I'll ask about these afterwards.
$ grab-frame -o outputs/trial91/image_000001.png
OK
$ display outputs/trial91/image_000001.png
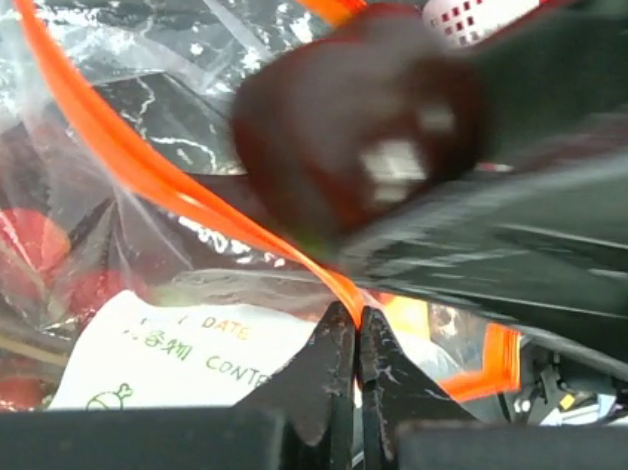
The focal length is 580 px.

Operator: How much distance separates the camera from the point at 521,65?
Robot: Roughly 6 inches.
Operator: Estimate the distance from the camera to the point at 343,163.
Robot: Roughly 5 inches.
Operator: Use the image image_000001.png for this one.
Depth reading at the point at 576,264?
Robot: Roughly 5 inches.
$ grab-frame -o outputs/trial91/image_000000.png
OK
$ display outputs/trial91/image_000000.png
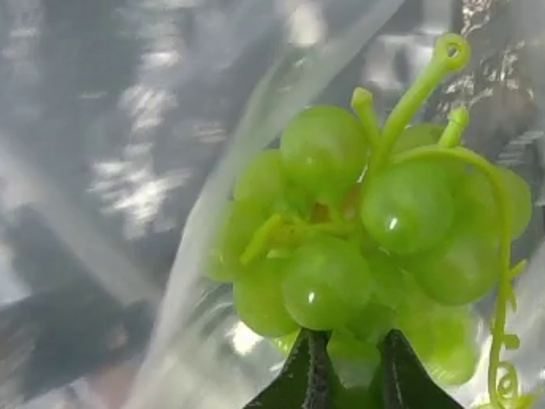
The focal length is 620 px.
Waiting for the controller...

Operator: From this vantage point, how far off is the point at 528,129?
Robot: Roughly 8 inches.
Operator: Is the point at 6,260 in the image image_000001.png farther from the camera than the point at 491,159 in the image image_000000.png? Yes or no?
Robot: Yes.
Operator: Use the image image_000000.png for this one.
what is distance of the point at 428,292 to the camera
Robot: Roughly 6 inches.
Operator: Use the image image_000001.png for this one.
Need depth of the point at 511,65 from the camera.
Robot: Roughly 6 inches.
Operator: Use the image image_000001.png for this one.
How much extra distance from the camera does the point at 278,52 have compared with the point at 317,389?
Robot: Roughly 12 inches.
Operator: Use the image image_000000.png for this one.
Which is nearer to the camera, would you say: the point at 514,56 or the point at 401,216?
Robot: The point at 401,216.
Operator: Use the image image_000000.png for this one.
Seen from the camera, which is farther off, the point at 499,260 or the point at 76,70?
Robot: The point at 76,70.
